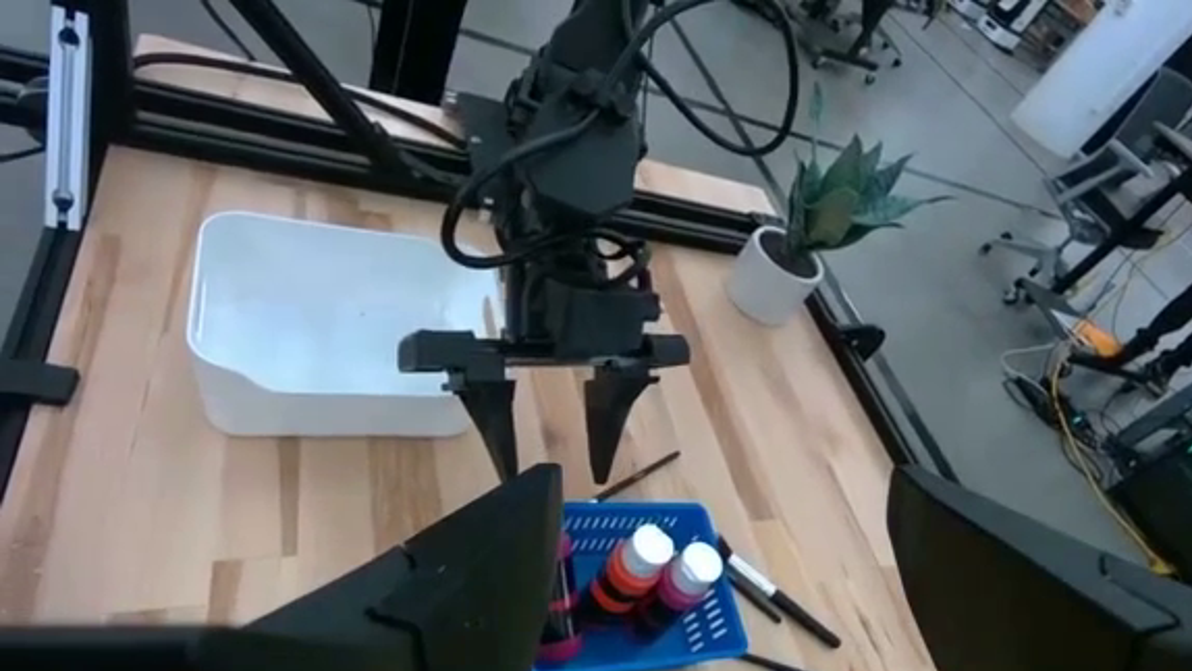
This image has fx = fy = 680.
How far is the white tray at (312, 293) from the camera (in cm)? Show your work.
Physical size ≈ 15.8 cm
Edge pixels: (330, 436), (356, 229)
Size in the image = √((356 − 330)² + (436 − 229)²) = 209 px
Depth = focal length × physical size / size in the image = 680 × 15.8 / 209 = 51.4 cm
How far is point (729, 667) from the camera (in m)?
0.499
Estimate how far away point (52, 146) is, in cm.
48.2
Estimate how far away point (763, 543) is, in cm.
59.0
